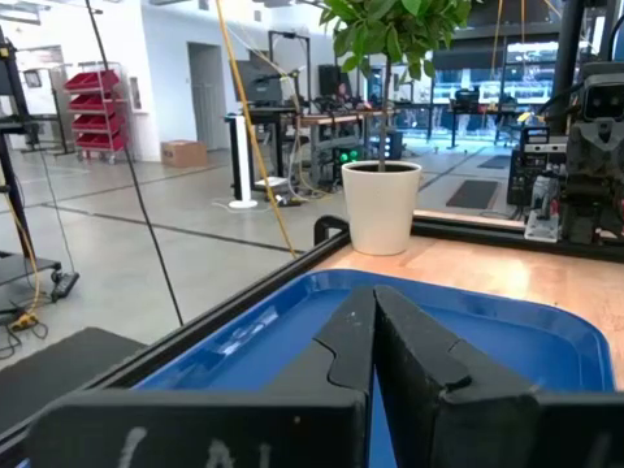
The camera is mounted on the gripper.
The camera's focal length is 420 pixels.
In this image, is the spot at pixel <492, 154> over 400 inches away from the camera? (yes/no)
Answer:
No.
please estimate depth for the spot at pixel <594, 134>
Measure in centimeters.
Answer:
48.0
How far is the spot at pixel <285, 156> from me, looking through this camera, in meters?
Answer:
5.224
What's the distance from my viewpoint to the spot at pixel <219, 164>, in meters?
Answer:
6.547
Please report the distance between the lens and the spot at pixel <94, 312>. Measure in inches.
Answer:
92.9
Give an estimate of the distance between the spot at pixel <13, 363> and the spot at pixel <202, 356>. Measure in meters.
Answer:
2.010
